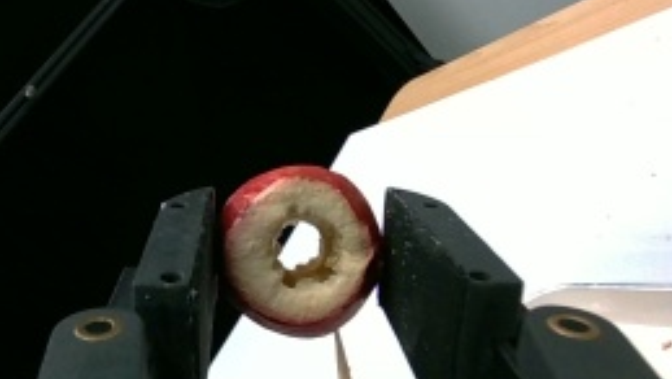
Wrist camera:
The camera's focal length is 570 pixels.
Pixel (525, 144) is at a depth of 15.4 inches.
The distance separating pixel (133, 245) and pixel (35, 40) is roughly 19.4 inches.
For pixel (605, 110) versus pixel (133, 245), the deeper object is pixel (133, 245).
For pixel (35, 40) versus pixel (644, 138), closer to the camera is pixel (644, 138).
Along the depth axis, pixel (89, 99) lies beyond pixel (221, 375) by 27.2 inches.
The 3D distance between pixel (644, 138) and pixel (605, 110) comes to 1.7 inches.
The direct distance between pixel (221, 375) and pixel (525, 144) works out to 12.6 inches.
